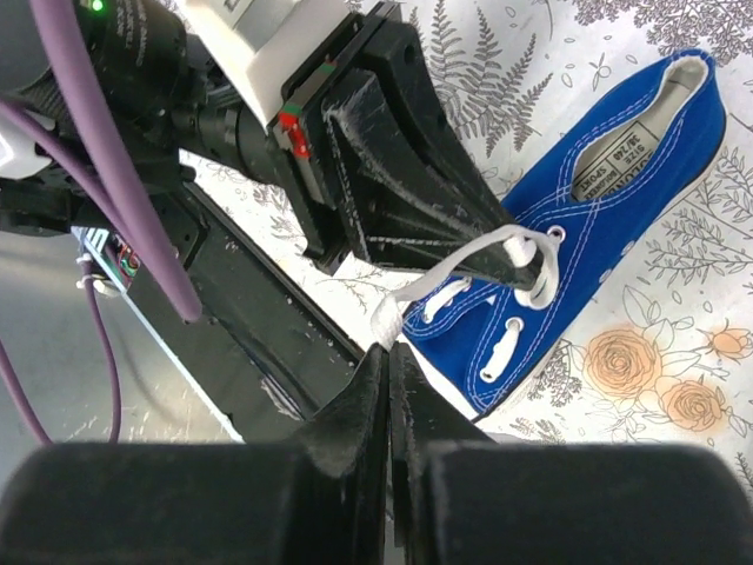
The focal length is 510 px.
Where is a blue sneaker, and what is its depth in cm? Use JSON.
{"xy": [462, 336], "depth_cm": 28.6}
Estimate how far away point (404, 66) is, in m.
0.188
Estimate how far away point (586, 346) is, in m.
0.298
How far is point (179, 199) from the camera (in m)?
0.452
